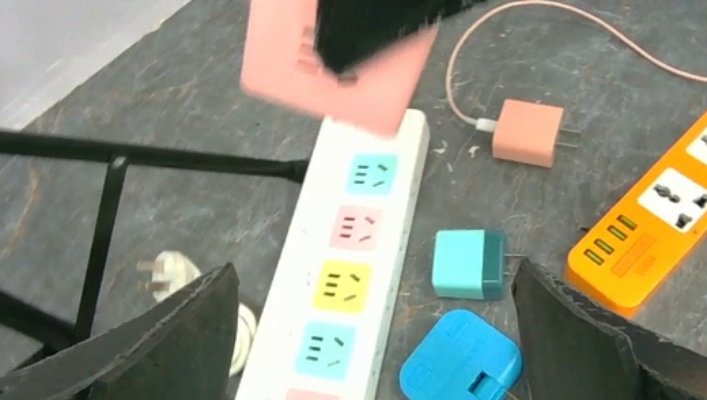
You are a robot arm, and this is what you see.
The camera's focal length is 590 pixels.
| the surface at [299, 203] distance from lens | 42 cm |
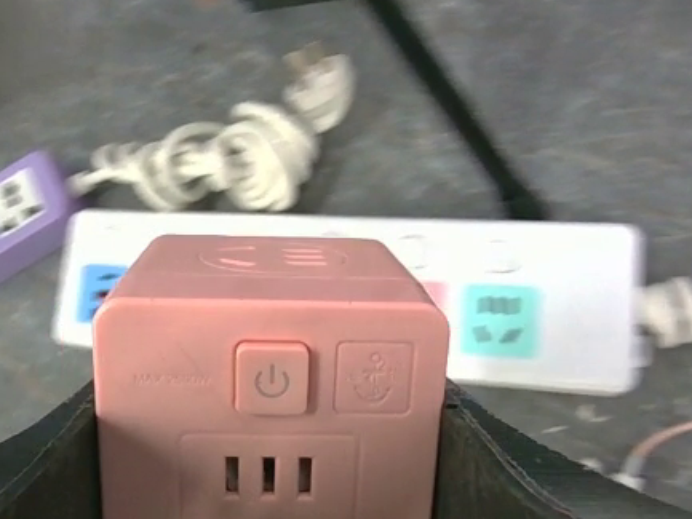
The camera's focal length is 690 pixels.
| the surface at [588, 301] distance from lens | 33 cm |
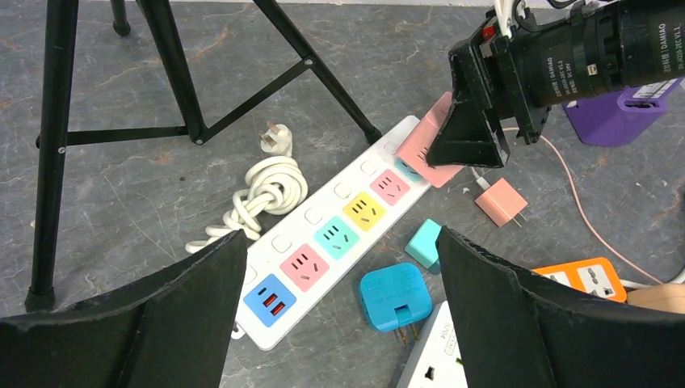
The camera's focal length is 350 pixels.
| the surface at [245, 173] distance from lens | 39 cm |
